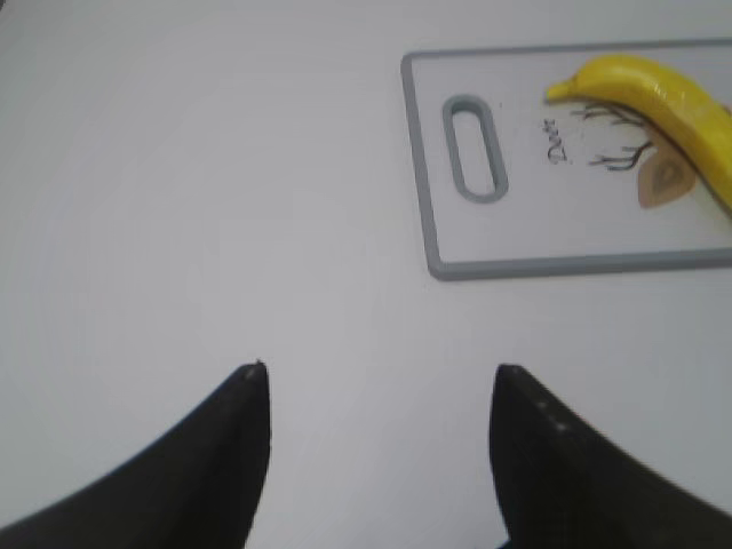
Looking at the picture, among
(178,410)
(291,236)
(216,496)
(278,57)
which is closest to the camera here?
(216,496)

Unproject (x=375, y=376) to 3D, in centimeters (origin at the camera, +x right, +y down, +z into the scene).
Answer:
(0.4, 7.4, 35.0)

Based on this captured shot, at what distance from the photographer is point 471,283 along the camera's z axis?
387 millimetres

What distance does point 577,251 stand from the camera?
39.2cm

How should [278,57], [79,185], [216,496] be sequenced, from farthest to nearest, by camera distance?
[278,57] → [79,185] → [216,496]

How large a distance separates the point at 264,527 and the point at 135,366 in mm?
129

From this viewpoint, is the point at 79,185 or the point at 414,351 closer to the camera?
the point at 414,351

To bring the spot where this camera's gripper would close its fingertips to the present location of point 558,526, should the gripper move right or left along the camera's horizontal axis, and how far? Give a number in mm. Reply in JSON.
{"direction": "right", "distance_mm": 25}

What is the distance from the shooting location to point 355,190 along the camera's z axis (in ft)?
1.409

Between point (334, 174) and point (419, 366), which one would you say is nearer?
point (419, 366)

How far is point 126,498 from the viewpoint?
7.1 cm

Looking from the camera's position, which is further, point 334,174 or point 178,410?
point 334,174

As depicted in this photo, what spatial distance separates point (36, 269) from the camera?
39.3cm

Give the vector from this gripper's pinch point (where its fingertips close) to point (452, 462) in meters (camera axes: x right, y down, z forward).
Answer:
(0.045, 0.084, 0.202)

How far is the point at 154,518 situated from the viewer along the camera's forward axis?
6.6cm

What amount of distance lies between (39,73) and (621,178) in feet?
1.640

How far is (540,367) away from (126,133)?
1.205 feet

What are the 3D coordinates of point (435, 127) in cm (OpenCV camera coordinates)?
(5.4, -10.6, 45.6)

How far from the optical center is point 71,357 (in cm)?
35.7

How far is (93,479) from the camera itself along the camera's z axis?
0.318m

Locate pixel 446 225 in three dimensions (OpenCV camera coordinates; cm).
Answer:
(5.6, -2.3, 40.4)

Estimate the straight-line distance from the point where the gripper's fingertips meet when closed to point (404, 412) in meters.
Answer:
0.227

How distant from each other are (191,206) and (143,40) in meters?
0.208

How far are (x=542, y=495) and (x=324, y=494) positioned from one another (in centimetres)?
24.8

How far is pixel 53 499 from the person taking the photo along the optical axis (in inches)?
12.30

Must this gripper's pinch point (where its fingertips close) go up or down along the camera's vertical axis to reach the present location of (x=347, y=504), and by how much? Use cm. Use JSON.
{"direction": "down", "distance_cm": 10.3}

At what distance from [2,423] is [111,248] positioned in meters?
0.129
